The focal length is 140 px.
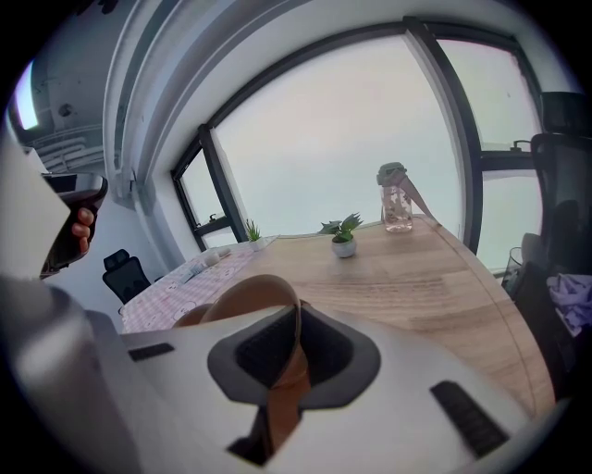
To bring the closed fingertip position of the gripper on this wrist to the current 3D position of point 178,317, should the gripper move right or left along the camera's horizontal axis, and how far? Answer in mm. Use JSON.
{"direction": "left", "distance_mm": 320}

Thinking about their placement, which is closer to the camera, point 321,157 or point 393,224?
point 393,224

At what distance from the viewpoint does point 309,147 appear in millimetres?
756

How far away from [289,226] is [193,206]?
141.0 centimetres

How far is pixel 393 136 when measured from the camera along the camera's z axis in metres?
0.546

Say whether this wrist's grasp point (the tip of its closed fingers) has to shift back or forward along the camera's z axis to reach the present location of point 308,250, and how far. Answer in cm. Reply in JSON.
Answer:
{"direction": "forward", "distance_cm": 32.6}

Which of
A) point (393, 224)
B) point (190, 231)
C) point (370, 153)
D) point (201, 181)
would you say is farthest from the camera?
point (190, 231)

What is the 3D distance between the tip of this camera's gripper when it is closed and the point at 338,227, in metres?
0.244

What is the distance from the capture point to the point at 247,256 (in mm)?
557

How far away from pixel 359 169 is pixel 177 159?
6.321ft

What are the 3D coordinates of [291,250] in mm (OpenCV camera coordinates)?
(-21, 50, 475)

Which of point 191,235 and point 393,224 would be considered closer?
point 393,224

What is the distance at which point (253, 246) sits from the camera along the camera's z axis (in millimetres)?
576

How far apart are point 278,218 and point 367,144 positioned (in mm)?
767

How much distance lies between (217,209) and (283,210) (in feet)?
2.655

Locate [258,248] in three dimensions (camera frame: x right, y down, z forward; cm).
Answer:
(-16.5, 5.3, 57.2)

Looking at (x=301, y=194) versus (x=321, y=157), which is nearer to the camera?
(x=321, y=157)

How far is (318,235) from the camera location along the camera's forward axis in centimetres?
52.2

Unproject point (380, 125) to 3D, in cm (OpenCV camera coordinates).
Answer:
(43.0, -57.6, 55.0)

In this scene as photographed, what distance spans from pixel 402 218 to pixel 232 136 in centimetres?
127.4

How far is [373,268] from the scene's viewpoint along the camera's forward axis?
252 mm

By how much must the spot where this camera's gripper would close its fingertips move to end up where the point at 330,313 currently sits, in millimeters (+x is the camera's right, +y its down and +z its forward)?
(30, 1, -18)

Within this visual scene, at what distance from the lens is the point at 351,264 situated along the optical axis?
291 mm

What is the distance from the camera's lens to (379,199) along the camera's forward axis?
708mm

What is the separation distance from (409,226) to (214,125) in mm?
1535

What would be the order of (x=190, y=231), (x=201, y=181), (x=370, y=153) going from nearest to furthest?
(x=370, y=153)
(x=201, y=181)
(x=190, y=231)

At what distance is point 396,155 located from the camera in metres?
0.581
